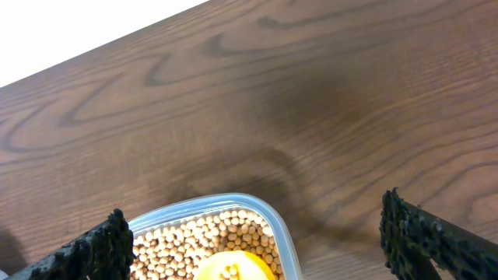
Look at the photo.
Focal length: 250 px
Question: where's the yellow scoop from the tool tip, lateral vertical and depth
Answer: 0.8 inches to the left, then 3.5 inches down, then 2.2 inches forward

